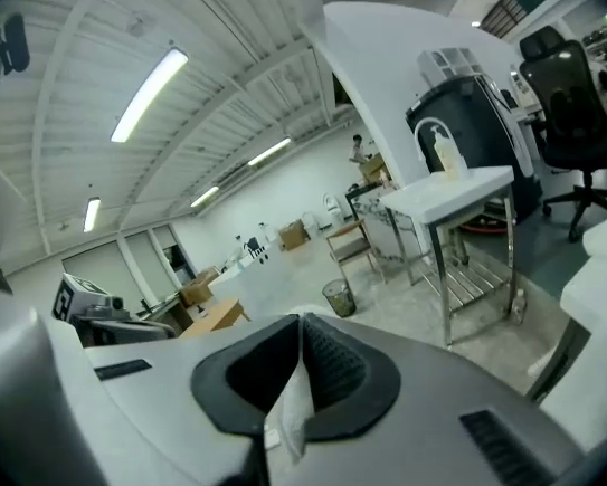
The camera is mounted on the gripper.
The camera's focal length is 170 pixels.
How far does the camera sit from point <277, 104>? [m]
~2.50 metres.
Is point <349, 165> nearer to the camera than point <215, 95>, or the other way round?
Point <215, 95>.
How far away from the viewer does point <152, 260> sit? [m]
~3.80 metres.
Give me the direct distance from point <237, 207> to point <215, 95>. [m]
~4.00 metres.
Point <314, 274> — depth? [m]
~2.59 metres.
